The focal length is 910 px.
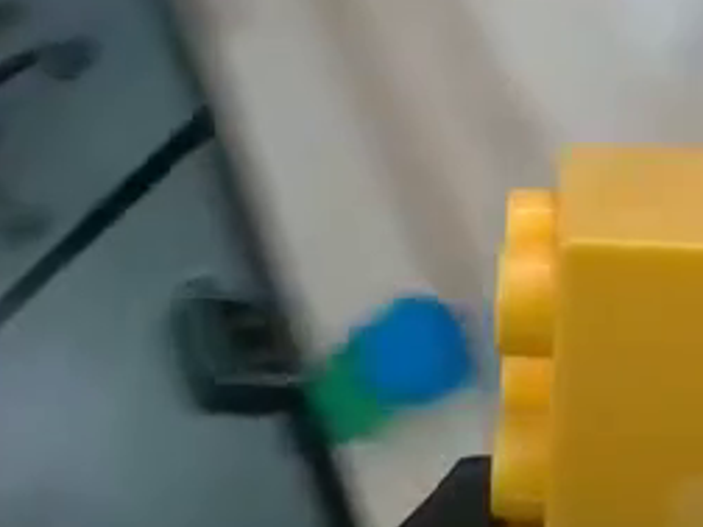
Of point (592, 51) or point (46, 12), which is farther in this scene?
point (46, 12)

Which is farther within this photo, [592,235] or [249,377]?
[249,377]

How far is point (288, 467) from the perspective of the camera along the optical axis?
380 millimetres

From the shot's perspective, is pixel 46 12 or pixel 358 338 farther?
pixel 46 12

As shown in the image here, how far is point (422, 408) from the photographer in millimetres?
340

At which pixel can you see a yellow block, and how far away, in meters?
(654, 480), 0.069 meters

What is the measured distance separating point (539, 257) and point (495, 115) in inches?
11.09

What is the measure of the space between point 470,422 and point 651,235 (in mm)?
268

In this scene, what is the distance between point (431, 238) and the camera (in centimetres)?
35.3

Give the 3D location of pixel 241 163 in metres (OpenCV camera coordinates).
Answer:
(-0.047, -0.044, 0.432)

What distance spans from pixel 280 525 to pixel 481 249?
142 millimetres

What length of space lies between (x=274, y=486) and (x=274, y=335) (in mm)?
64

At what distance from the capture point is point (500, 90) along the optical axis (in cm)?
34.5

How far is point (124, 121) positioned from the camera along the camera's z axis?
49.7 cm

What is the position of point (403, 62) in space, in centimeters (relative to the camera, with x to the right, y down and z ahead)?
(2.3, -8.1, 38.0)

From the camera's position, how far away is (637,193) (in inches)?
2.97

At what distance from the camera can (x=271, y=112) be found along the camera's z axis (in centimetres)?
42.5

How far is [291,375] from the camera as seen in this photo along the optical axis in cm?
38.9
